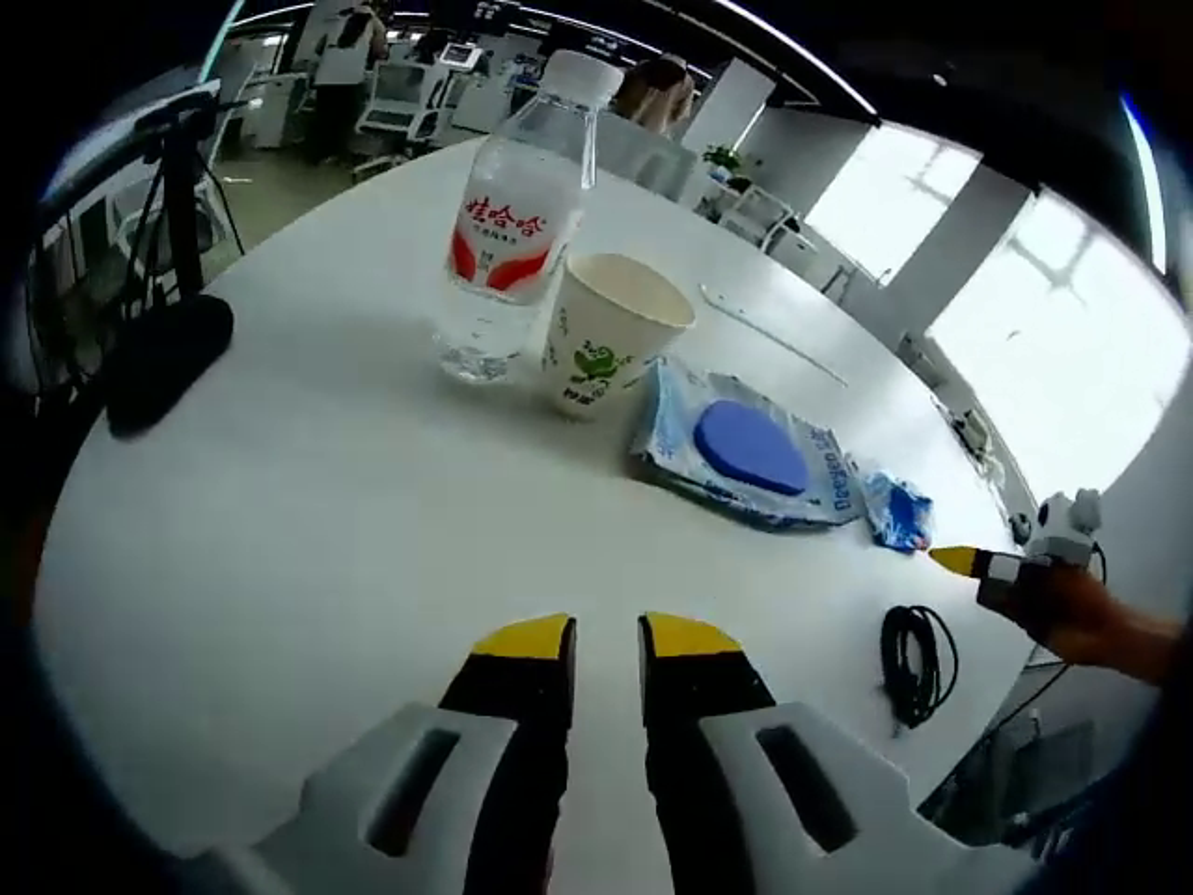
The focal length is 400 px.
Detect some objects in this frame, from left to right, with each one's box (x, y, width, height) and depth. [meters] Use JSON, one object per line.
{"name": "clear plastic water bottle", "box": [436, 50, 187, 332], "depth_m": 0.134}
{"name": "paper cup", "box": [542, 254, 153, 166], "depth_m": 0.172}
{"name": "blue wet wipes pack", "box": [630, 358, 233, 173], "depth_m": 0.284}
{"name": "green potted plant", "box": [703, 145, 41, 36], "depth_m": 2.730}
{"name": "white office chair", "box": [720, 186, 74, 66], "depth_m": 2.700}
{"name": "small blue plastic packet", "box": [848, 457, 84, 97], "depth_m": 0.336}

